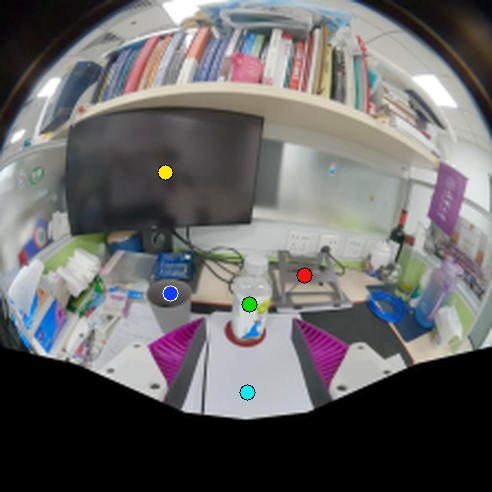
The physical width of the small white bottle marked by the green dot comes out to sixty-three millimetres.
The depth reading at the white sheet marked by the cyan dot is two hundred fifty-two millimetres.
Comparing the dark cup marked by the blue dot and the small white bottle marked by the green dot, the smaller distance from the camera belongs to the small white bottle.
